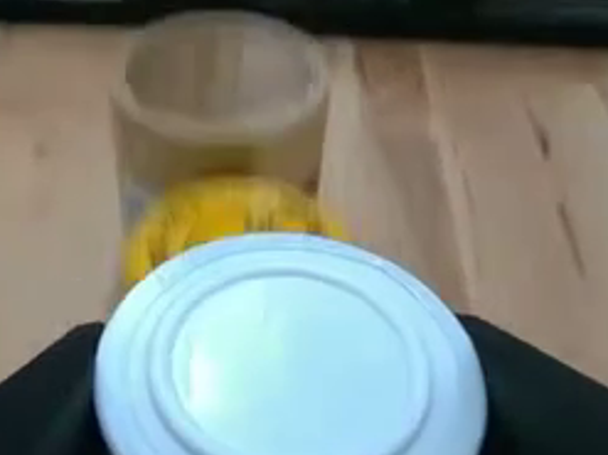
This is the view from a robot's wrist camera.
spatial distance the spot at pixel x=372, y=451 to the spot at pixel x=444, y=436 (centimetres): 0.8
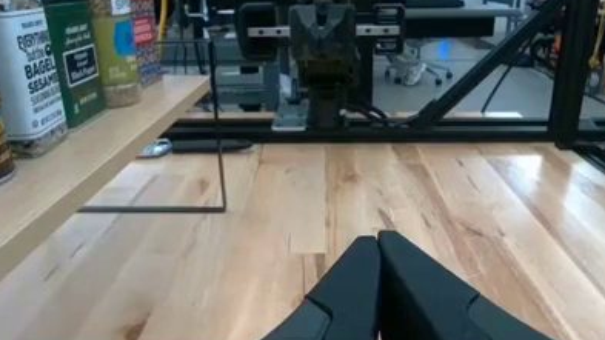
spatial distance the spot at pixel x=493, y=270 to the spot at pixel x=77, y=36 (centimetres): 37.5
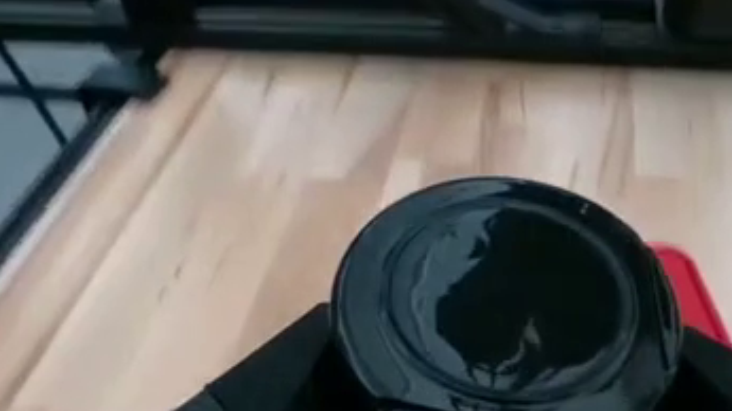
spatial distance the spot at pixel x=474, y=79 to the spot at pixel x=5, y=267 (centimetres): 28.6
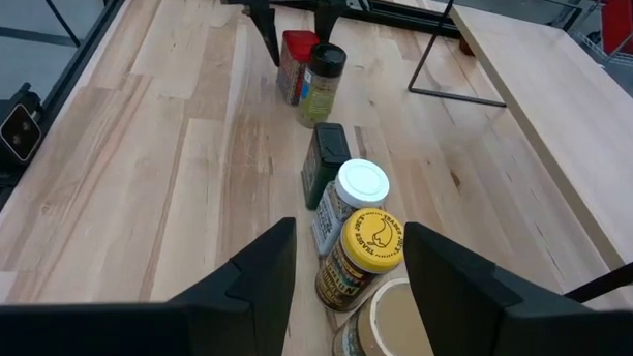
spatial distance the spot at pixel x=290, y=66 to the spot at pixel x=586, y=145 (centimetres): 34.2
